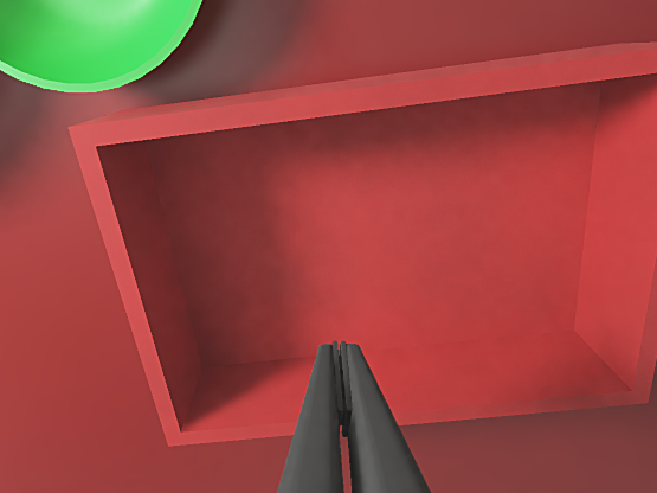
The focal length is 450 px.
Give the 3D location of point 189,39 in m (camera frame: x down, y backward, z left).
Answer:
(-0.082, -0.175, 0.055)

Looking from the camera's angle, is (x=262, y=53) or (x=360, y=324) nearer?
(x=262, y=53)

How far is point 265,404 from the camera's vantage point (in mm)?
205

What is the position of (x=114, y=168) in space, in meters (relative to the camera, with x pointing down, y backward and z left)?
(-0.028, -0.156, 0.076)

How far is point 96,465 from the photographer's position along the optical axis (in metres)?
0.262

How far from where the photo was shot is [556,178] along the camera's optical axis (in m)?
0.202

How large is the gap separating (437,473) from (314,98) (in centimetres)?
23.3

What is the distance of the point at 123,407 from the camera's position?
9.69 inches

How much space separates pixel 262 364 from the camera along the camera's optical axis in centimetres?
23.2

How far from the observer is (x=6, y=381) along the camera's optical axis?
0.775ft

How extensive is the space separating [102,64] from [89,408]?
0.184 meters

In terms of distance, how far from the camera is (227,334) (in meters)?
0.227

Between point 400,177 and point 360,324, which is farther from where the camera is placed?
point 360,324

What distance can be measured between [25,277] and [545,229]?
24.6 cm

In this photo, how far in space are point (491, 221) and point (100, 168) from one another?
0.163 m

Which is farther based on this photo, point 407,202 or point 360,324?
point 360,324

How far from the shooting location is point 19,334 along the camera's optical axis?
8.87 inches
